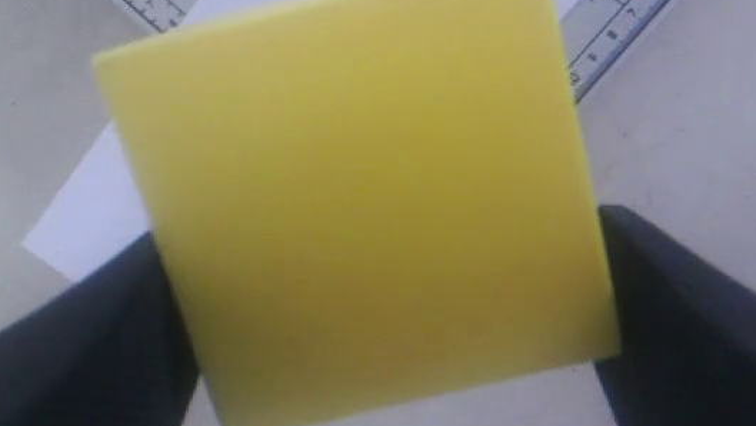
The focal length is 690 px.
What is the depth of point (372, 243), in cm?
10.1
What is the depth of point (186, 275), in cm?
10.2
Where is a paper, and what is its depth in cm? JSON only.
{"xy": [359, 155], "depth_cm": 10.0}
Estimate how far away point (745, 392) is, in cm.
7.6
